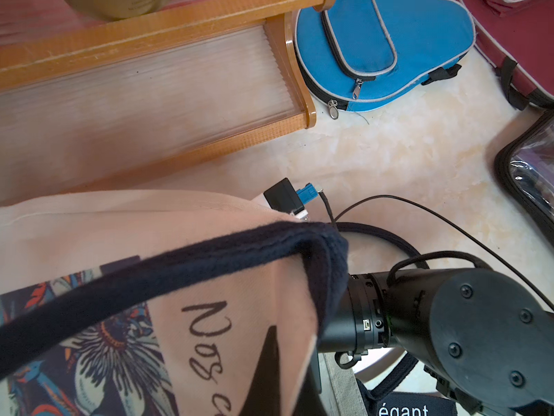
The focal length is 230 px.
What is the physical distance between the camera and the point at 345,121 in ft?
1.137

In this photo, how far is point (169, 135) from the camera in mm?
319

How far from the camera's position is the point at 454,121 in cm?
36.2

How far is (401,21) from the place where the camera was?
33.5 centimetres

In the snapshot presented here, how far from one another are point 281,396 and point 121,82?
0.402m

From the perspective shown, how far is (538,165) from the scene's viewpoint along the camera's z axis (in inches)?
12.66

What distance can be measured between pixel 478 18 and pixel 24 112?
681mm

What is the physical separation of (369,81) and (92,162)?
38.7cm

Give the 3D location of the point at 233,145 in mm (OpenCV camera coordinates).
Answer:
(-57, -78, 306)

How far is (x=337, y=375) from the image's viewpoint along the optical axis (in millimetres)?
241

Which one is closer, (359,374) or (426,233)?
(359,374)

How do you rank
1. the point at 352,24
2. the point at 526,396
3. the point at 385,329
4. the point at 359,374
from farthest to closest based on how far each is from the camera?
the point at 352,24 > the point at 359,374 > the point at 385,329 > the point at 526,396

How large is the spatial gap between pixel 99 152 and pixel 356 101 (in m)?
0.354

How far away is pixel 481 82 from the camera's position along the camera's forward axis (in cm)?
37.9

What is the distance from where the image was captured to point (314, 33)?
13.14 inches

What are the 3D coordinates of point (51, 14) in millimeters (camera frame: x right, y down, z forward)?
(-169, -136, 172)

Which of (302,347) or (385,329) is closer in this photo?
(302,347)
